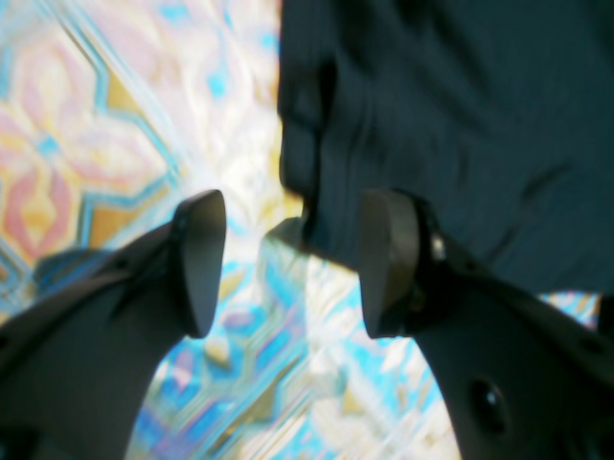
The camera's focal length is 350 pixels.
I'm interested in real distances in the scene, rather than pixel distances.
**Question:** Between pixel (146, 202) and pixel (115, 369), what's the distance?
**Answer:** 3.4 inches or so.

**Question:** From the camera, how far is pixel (441, 92)?
**Answer:** It's about 7.8 inches away.

**Question:** Which is closer to the camera if you compare pixel (202, 423) and pixel (111, 311)?
**Answer:** It's pixel (111, 311).

**Question:** Between pixel (402, 140) and pixel (82, 179), what's closest to the camera?
**Answer:** Looks like pixel (82, 179).

**Question:** what is distance of pixel (146, 202) to the camera
**Answer:** Depth: 5.6 inches.

**Question:** Give me the direct distance from pixel (402, 140) to pixel (441, 92).
**Answer:** It's about 1.6 inches.

**Question:** Can you tell how far pixel (115, 369) is from the camera?
**Answer:** Approximately 2.8 inches.

